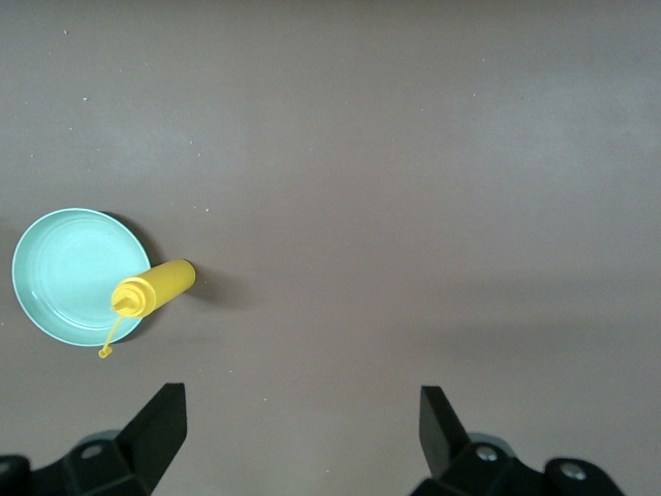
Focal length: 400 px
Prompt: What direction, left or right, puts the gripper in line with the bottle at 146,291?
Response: My answer: left.

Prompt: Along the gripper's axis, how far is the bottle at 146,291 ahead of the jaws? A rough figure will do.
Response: Something like 27 centimetres.

